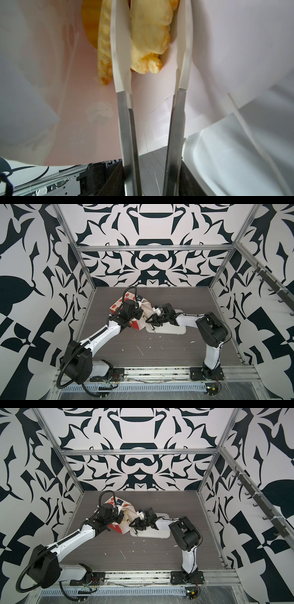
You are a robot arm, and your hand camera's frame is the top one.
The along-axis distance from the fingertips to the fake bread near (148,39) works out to 7 centimeters.
